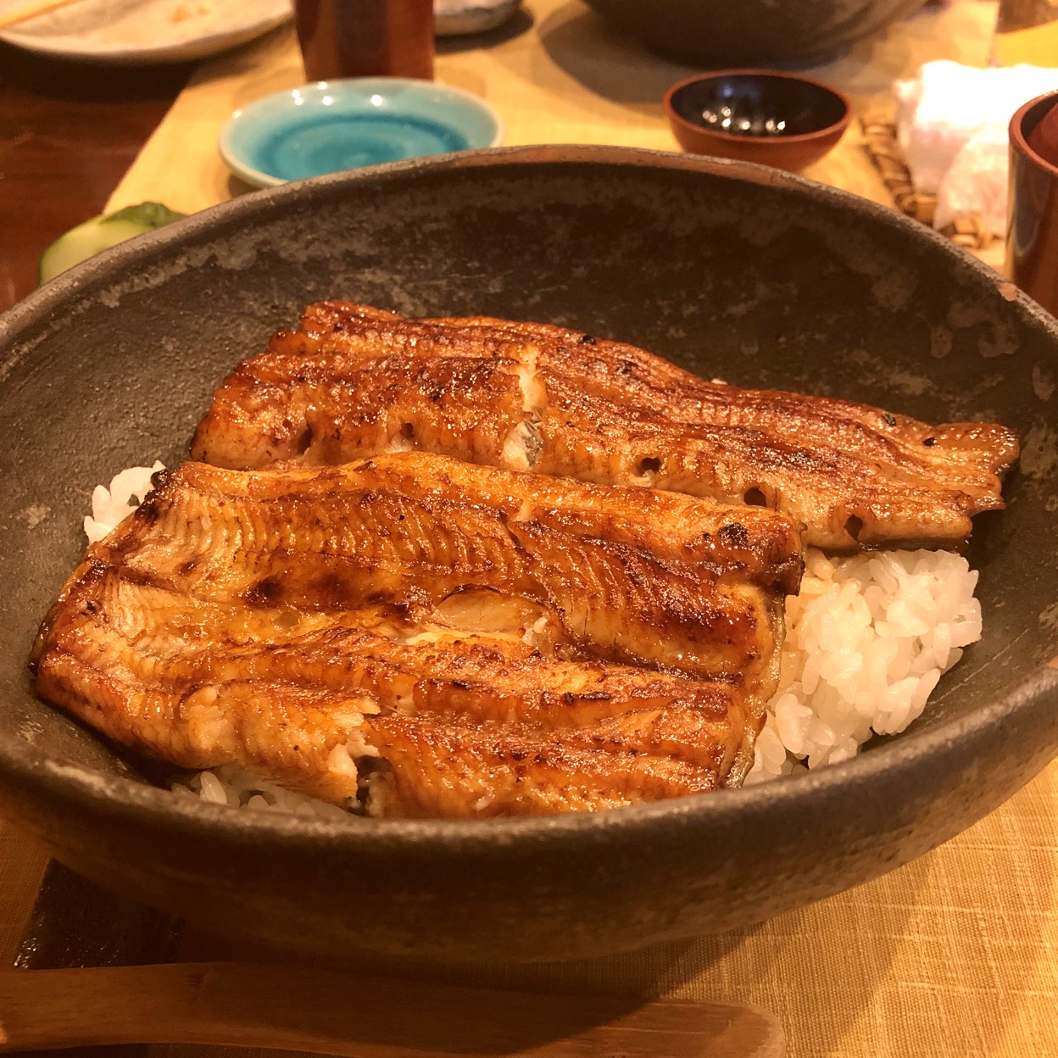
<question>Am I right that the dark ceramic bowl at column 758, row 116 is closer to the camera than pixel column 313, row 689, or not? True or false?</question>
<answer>false</answer>
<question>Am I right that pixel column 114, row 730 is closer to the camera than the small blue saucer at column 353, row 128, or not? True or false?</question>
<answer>true</answer>
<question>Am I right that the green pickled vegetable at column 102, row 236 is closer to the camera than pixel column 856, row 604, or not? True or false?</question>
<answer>false</answer>
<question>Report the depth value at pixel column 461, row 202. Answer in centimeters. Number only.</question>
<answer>36</answer>
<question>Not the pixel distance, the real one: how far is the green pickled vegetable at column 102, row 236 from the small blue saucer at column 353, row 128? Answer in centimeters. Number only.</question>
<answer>10</answer>
